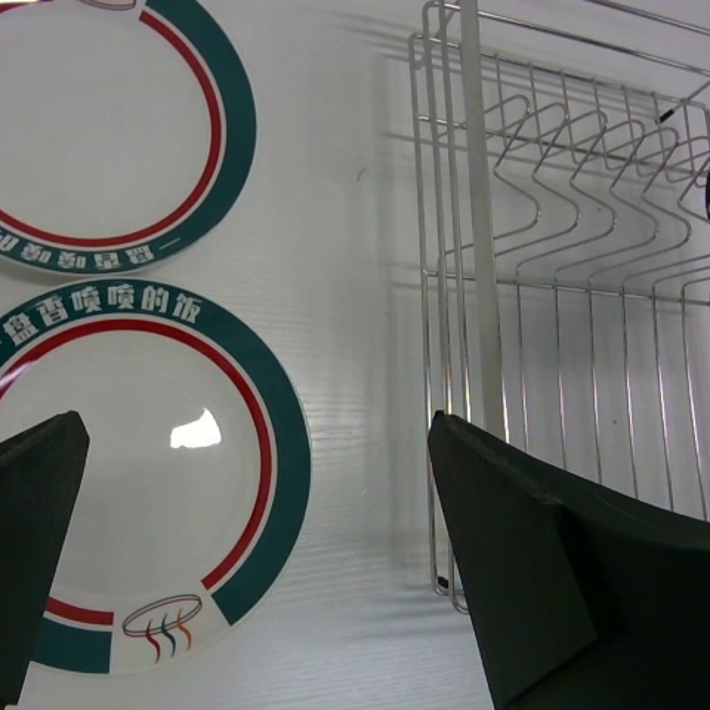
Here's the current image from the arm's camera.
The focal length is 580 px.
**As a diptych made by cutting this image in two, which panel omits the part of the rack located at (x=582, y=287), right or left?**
left

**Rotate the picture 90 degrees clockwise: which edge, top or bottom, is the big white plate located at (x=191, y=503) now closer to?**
top

